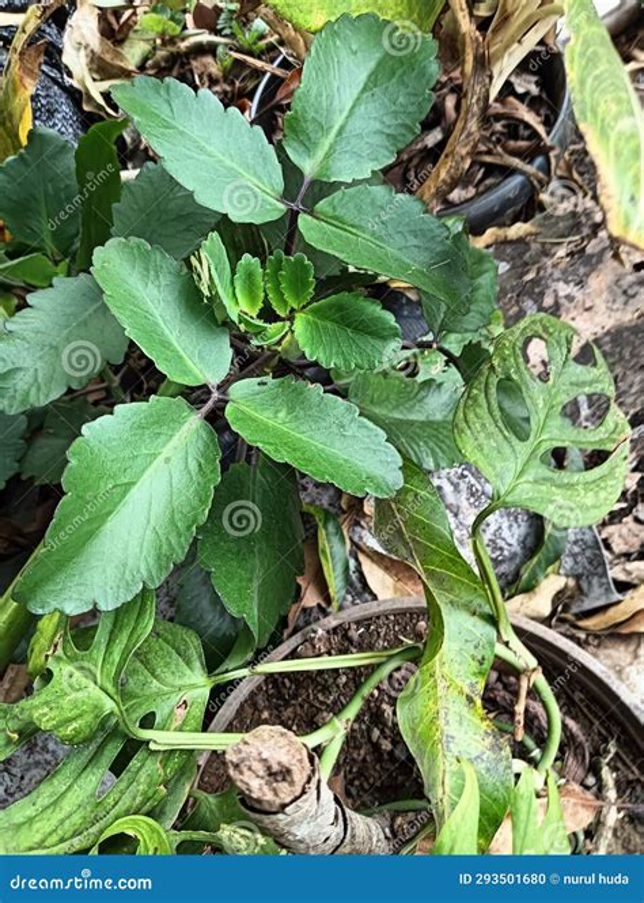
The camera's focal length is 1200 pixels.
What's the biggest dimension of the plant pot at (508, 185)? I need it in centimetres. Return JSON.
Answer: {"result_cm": 25.7}
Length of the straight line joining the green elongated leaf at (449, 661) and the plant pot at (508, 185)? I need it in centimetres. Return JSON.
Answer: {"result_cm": 44.8}
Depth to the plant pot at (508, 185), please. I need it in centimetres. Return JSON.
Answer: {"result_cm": 97.7}
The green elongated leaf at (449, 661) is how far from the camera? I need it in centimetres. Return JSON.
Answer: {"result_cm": 69.2}
